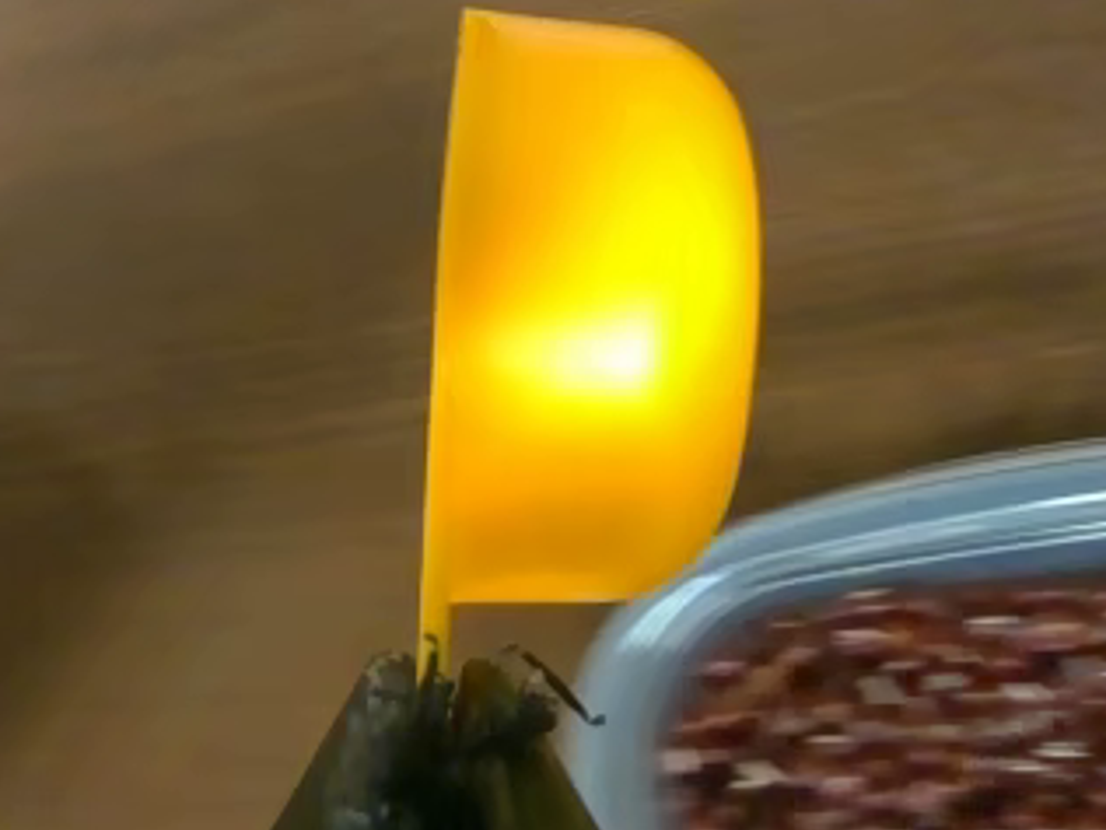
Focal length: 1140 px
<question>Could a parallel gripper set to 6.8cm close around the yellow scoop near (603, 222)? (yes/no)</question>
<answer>yes</answer>
